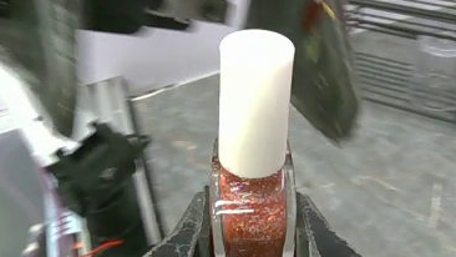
- Which way, up or down in the image, would the polish bottle have to slide to end up at the white cap @ 257,56?
- up
- Hey, quick question: would the white cap @ 257,56 be narrow enough for the gripper if the fingers open to 1 inch?
- yes
